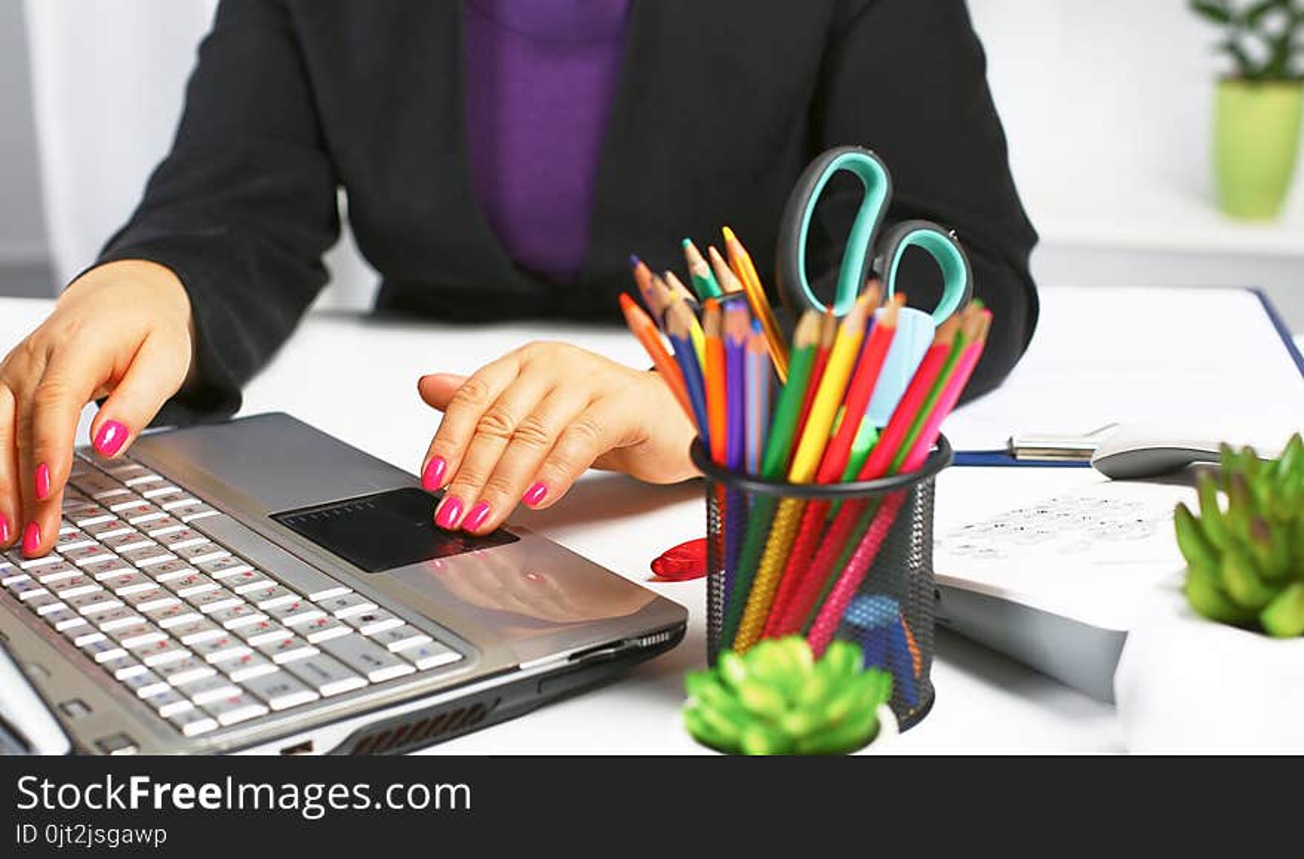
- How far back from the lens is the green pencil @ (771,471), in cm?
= 88.3
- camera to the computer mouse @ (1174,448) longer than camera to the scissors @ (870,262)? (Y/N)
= Y
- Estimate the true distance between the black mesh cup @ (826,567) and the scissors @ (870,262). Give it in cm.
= 16.3
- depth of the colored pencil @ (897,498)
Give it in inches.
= 35.2
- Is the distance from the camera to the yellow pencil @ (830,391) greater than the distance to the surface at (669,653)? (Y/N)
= N
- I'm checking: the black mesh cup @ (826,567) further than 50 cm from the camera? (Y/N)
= Y
